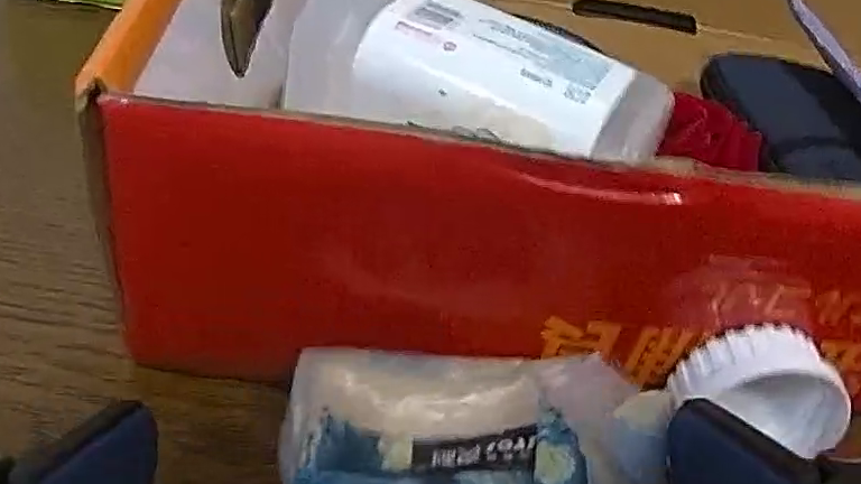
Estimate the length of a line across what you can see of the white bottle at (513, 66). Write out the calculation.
Real span ≈ 8.6 cm
Endpoints: (294, 31), (670, 92)
Span in pixels = √((670 − 294)² + (92 − 31)²) = 381 px
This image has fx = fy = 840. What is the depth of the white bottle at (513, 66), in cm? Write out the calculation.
Depth = focal length × real span ÷ span in pixels = 840 × 8.6 ÷ 381 = 19.0 cm
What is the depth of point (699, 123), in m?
0.226
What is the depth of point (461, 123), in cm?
17.0
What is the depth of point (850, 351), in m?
0.169
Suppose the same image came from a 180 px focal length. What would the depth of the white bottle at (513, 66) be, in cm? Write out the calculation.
Depth = focal length × real span ÷ span in pixels = 180 × 8.6 ÷ 381 = 4.1 cm
